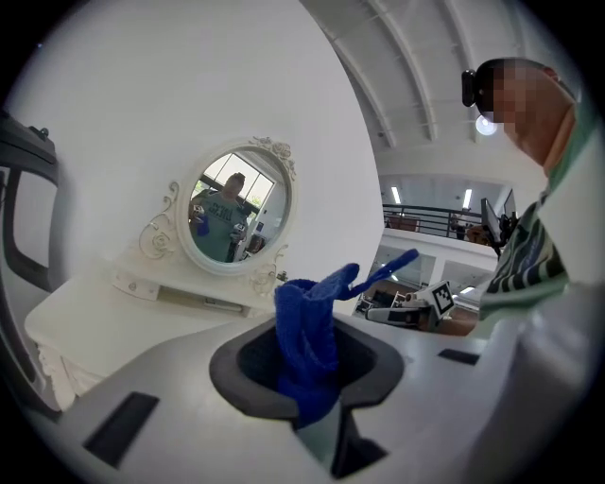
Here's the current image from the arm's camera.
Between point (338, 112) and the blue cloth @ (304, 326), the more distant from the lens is point (338, 112).
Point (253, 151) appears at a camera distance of 24 inches.
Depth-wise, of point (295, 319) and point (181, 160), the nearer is point (295, 319).
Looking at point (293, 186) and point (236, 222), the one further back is point (293, 186).
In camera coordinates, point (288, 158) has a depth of 27 inches.
